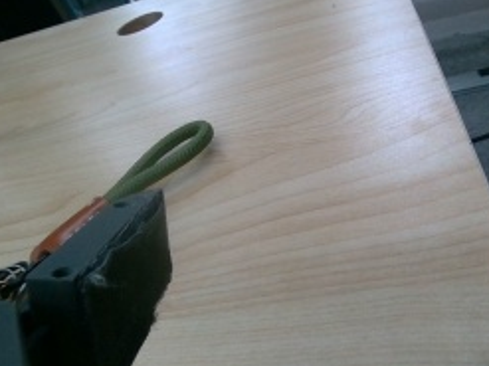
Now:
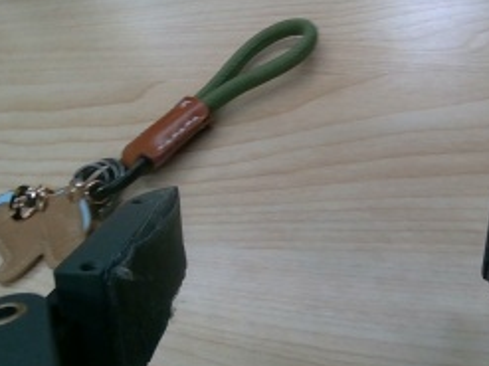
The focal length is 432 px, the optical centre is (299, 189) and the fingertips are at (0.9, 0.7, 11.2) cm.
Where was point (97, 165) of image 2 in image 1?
[9, 269]
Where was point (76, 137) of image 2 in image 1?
[0, 250]
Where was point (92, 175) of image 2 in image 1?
out of view
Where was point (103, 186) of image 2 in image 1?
[5, 285]
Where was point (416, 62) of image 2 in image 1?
[299, 139]
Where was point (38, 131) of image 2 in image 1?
out of view
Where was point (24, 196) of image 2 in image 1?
out of view
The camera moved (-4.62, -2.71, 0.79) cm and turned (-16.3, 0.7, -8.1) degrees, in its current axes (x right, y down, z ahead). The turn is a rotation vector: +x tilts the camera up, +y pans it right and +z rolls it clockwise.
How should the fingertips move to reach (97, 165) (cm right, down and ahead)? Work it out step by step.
Match in image 1: (9, 269)
Lens distortion: small
Corrected for the turn = (9, 269) rotated by (16.3, -0.7, 8.1) degrees = (1, 103)
Disparity in x = 1 - 97 = -96 px
Pixels from centre = 1 - 299 = -298 px
Depth = (focal length · move right - pixels from centre · move ahead) / disparity = (432 · (-4.62) - (-298) · 0.79) / (-96) = (-1995.84 - (-235.42)) / (-96) = -1760.42 / (-96) = 18.3 cm
Right of the camera = (x - centre x) · depth / focal length = (97 - 299) · 18.3 / 432 = -8.6 cm
Down from the camera = (y - centre y) · depth / focal length = (165 - 189) · 18.3 / 432 = -1.0 cm
From the fingertips = (right, down, depth) - fingertips = (-8.6, -1.0, 18.3) - (0.9, 0.7, 11.2) = (-9.5, -1.7, 7.1) cm
Between the fingers? no
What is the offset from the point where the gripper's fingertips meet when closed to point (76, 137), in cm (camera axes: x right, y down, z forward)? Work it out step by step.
Match in image 1: (0, 250)
Lens distortion: small
Corrected for the turn = (0, 250) rotated by (16.3, -0.7, 8.1) degrees = (-9, 82)
Disparity in x = -9 - 76 = -85 px
Pixels from centre = -9 - 299 = -308 px
Depth = (focal length · move right - pixels from centre · move ahead) / disparity = (432 · (-4.62) - (-308) · 0.79) / (-85) = (-1995.84 - (-243.32)) / (-85) = -1752.52 / (-85) = 20.6 cm
Right of the camera = (x - centre x) · depth / focal length = (76 - 299) · 20.6 / 432 = -10.6 cm
Down from the camera = (y - centre y) · depth / focal length = (137 - 189) · 20.6 / 432 = -2.5 cm
From the fingertips = (right, down, depth) - fingertips = (-10.6, -2.5, 20.6) - (0.9, 0.7, 11.2) = (-11.5, -3.2, 9.4) cm
Between the fingers? no
